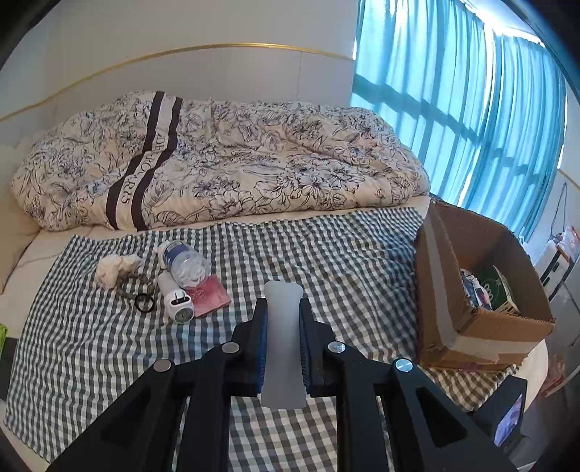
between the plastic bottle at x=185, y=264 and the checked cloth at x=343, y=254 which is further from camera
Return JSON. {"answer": "checked cloth"}
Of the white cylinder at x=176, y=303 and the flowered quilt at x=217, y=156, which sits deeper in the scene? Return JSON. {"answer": "flowered quilt"}
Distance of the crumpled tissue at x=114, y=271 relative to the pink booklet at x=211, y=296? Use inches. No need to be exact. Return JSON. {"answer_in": 8}
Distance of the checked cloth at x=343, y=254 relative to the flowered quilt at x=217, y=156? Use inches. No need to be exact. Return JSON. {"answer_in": 21}
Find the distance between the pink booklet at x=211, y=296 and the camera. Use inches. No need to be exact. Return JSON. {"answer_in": 14}
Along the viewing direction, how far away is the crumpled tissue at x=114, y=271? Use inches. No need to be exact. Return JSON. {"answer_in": 13}
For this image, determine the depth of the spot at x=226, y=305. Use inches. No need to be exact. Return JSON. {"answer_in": 14}
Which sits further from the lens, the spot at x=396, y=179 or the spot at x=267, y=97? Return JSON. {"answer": "spot at x=267, y=97"}
